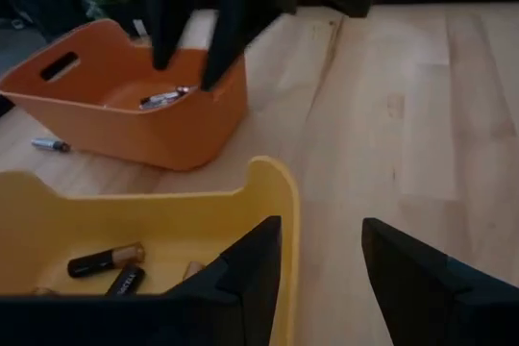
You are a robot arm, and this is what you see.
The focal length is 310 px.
**Would the orange tray at (80, 86) survive a crop that discards the left half of the image?**
no

**Which side border of the image, left or right, has more space between it and the yellow tray at (47, 227)?**
right

